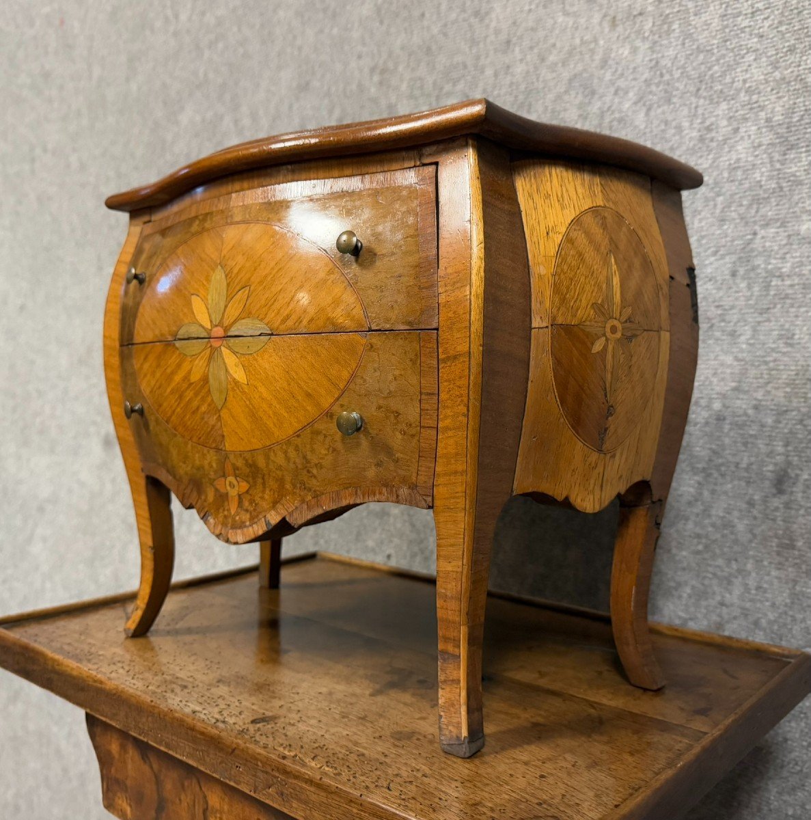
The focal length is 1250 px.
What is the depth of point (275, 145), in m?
0.788
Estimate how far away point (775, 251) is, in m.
0.988
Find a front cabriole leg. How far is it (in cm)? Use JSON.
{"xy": [473, 410], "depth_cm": 72.6}
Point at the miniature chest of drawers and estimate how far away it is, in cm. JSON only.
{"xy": [409, 351], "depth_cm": 75.4}
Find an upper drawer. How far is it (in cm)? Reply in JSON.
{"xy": [290, 262], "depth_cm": 79.3}
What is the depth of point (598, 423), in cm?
79.2
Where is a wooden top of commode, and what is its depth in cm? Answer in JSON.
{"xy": [413, 136], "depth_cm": 74.3}
